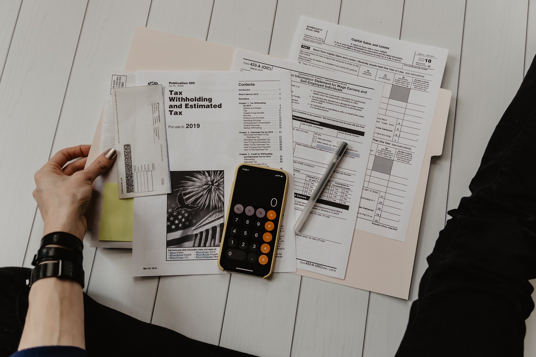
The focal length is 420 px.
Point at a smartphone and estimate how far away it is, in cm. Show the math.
Position in the image: (253, 220)
Edges: (243, 272), (263, 166)
Span in the image = sqrt((263 - 243)**2 + (272 - 166)**2) = 108 px
Physical span ~ 14.6 cm
Distance = focal length * physical span / span in the image = 420 * 14.6 / 108 = 56.8 cm
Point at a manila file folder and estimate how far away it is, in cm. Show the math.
Position in the image: (366, 247)
Edges: (133, 40), (414, 254)
Span in the image = sqrt((414 - 133)**2 + (254 - 40)**2) = 353 px
Physical span ~ 49.1 cm
Distance = focal length * physical span / span in the image = 420 * 49.1 / 353 = 58.4 cm
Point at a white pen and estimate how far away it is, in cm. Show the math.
Position in the image: (321, 185)
Edges: (295, 230), (344, 142)
Span in the image = sqrt((344 - 295)**2 + (230 - 142)**2) = 101 px
Physical span ~ 13.8 cm
Distance = focal length * physical span / span in the image = 420 * 13.8 / 101 = 57.4 cm
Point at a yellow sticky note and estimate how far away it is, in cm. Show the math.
Position in the image: (116, 216)
Edges: (112, 182), (118, 240)
Span in the image = sqrt((118 - 112)**2 + (240 - 182)**2) = 58 px
Physical span ~ 7.7 cm
Distance = focal length * physical span / span in the image = 420 * 7.7 / 58 = 55.8 cm
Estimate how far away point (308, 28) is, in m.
0.611
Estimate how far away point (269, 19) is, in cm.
61.4
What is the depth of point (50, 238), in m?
0.508
